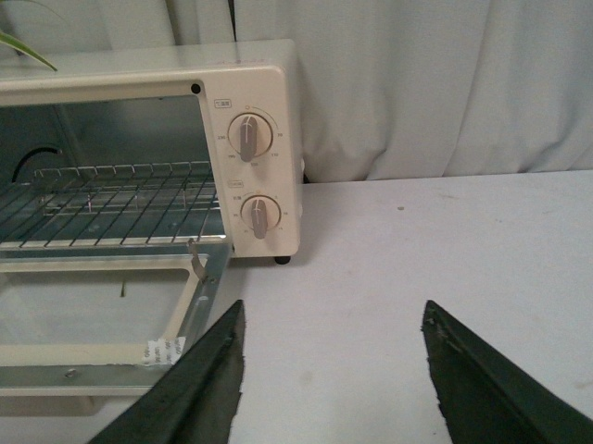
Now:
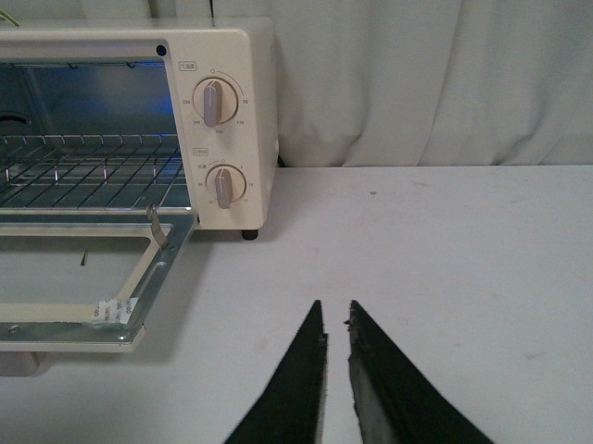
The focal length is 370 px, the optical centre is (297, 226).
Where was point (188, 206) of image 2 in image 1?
[222, 234]
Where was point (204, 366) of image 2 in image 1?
[252, 402]
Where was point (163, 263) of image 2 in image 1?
[205, 297]
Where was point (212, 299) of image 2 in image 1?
[253, 329]
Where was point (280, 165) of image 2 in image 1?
[304, 181]
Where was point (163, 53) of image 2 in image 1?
[197, 91]
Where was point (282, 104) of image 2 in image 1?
[306, 122]
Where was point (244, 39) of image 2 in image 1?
[278, 75]
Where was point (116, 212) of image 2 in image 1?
[152, 243]
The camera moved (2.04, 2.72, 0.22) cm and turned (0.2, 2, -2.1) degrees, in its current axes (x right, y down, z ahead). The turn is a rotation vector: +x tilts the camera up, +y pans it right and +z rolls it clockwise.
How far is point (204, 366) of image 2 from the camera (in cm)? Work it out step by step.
In image 1: (252, 402)
Lens distortion: small
With the camera's turn undone = (252, 402) rotated by (-0.2, -2, 2.1) degrees = (232, 402)
Parallax in y = 402 - 366 = 36 px
Pixels from centre = 402 - 226 = 176 px
Depth = (focal length · move down - pixels from centre · move ahead) / parallax = (370 · 2.72 - 176 · 0.22) / 36 = (1006.4 - 38.72) / 36 = 967.68 / 36 = 26.9 cm
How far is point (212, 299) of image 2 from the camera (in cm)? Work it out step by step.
In image 1: (253, 329)
Lens distortion: small
With the camera's turn undone = (253, 329) rotated by (-0.2, -2, 2.1) degrees = (236, 329)
Parallax in y = 329 - 299 = 30 px
Pixels from centre = 329 - 226 = 103 px
Depth = (focal length · move down - pixels from centre · move ahead) / parallax = (370 · 2.72 - 103 · 0.22) / 30 = (1006.4 - 22.66) / 30 = 983.74 / 30 = 32.8 cm
